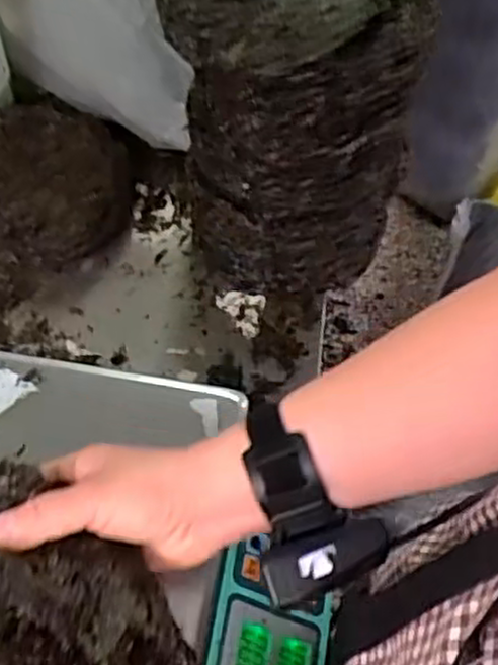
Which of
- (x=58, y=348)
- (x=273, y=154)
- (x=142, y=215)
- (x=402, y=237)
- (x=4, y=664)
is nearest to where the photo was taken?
(x=4, y=664)

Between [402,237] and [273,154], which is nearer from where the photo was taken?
[273,154]

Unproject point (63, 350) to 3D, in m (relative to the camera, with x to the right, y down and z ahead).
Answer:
(-0.190, 0.019, 0.797)

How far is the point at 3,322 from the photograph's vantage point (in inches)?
31.93

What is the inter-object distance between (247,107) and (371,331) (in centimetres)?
98.0

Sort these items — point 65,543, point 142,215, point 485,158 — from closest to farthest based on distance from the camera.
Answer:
1. point 65,543
2. point 142,215
3. point 485,158

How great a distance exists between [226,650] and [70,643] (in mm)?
152

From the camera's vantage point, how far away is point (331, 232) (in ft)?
2.542

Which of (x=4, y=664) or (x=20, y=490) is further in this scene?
(x=20, y=490)

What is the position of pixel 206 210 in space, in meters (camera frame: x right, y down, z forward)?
(-0.043, -0.123, 0.802)

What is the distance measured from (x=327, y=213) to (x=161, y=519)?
1.359 ft

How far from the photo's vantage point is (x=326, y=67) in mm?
628

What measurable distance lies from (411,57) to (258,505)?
0.405 m

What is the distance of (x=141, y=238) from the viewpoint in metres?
0.877

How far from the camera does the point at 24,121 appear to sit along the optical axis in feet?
2.884

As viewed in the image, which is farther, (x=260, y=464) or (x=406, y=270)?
(x=406, y=270)

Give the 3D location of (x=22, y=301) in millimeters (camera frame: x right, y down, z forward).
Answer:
(-240, -33, 827)

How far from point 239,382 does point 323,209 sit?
18.6cm

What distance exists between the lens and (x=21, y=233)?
2.577 feet

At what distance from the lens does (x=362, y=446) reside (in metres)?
0.402

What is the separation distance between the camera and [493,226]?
1488 mm

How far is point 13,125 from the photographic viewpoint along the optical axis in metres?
0.880

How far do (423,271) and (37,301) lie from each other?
3.447 ft
